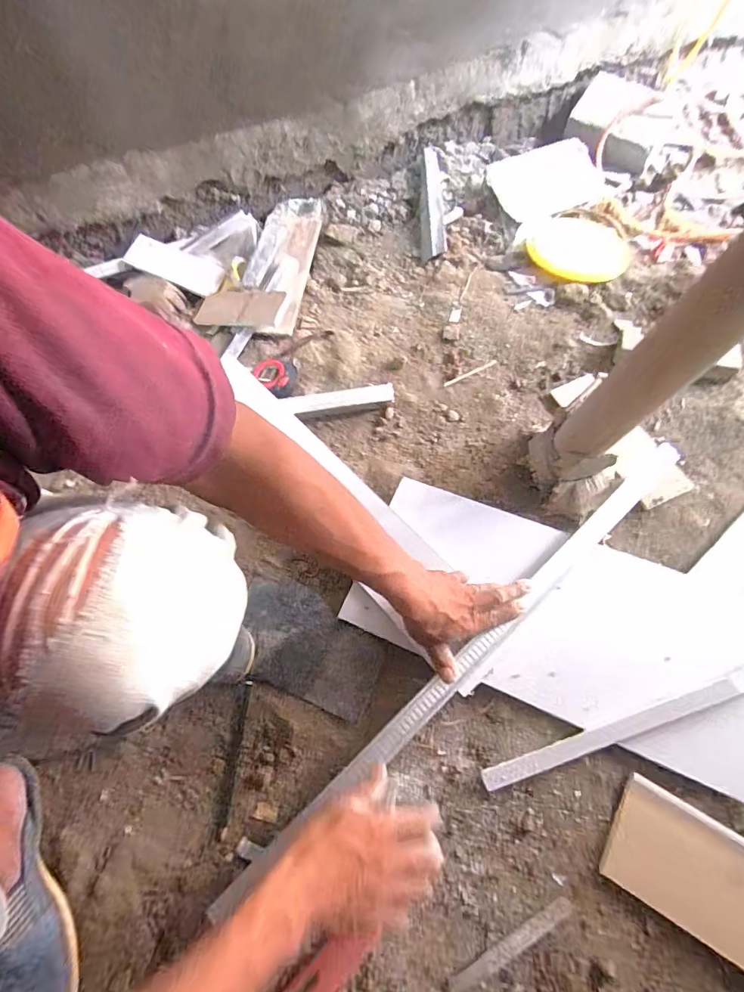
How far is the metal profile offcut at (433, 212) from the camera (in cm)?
94.5
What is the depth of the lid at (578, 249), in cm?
88.5
